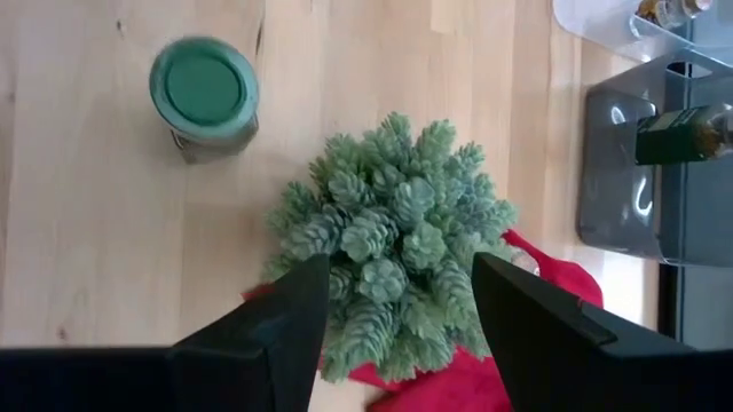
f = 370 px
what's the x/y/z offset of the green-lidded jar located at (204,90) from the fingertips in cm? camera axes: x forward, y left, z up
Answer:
(5.0, 8.0, 6.9)
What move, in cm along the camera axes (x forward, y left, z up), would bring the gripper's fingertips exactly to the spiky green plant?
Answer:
(6.1, -0.7, 1.6)
